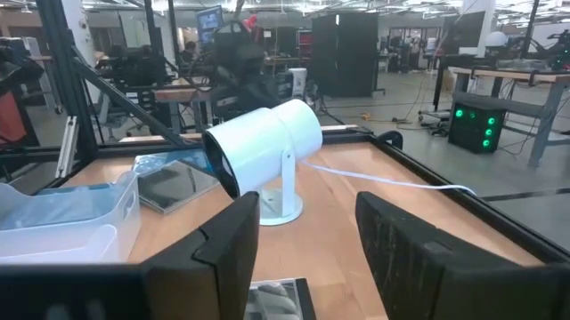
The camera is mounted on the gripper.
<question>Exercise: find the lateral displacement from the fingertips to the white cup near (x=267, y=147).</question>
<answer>left by 3.4 centimetres</answer>
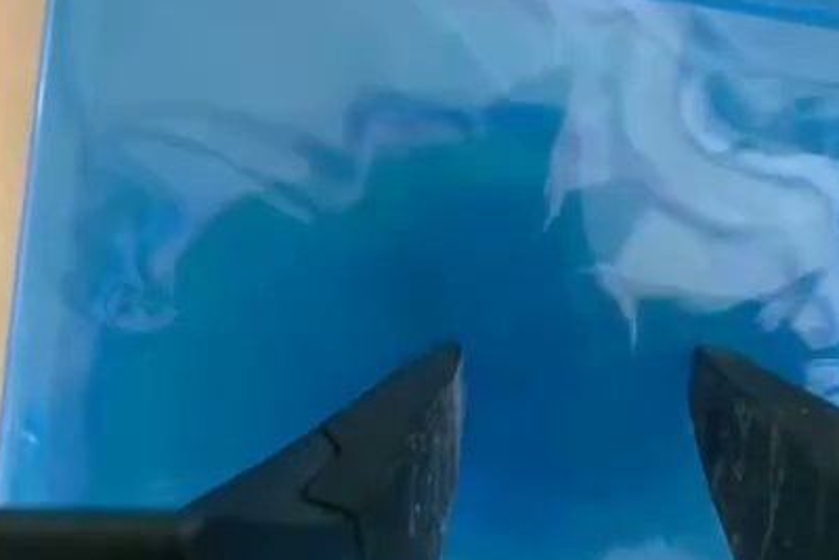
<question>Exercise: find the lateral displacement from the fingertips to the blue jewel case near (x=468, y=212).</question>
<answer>left by 1.7 centimetres</answer>
